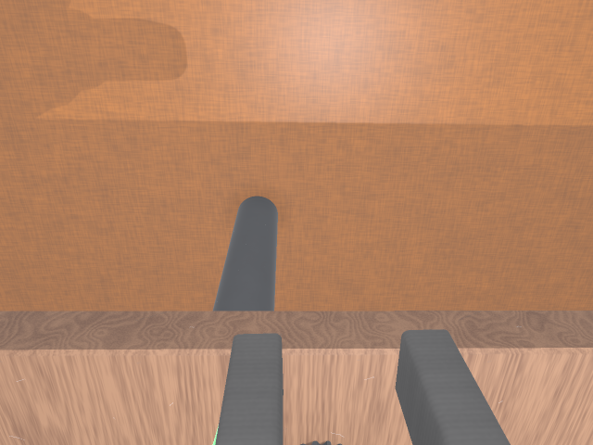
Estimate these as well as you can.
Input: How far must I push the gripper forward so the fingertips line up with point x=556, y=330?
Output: 8.7 cm
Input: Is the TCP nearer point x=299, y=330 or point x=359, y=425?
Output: Point x=299, y=330
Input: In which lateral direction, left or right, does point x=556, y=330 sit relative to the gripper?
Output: Right
